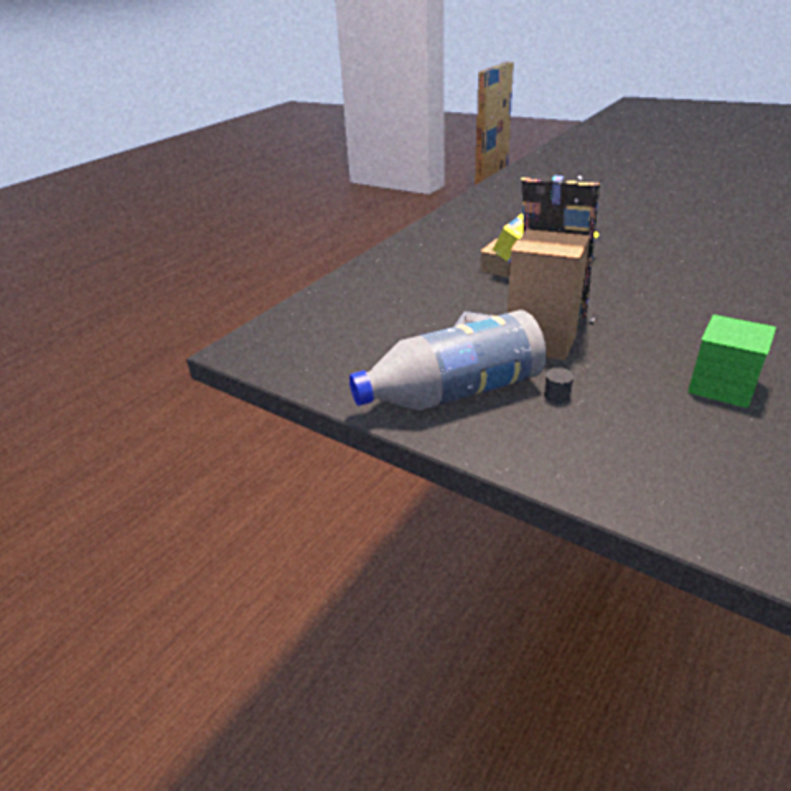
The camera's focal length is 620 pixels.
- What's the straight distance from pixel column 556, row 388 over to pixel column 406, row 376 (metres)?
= 0.142
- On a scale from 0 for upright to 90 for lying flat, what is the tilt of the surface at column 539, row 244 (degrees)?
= 89
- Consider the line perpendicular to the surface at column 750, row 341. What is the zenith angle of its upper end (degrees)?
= 2
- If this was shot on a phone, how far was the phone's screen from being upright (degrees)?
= 36
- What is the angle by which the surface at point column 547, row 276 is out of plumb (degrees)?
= 0
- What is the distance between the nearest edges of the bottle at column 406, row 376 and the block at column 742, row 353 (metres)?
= 0.132
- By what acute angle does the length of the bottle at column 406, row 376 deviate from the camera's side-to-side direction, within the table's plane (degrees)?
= 22
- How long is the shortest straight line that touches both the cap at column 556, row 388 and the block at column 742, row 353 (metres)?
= 0.107
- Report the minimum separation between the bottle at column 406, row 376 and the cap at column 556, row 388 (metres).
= 0.005
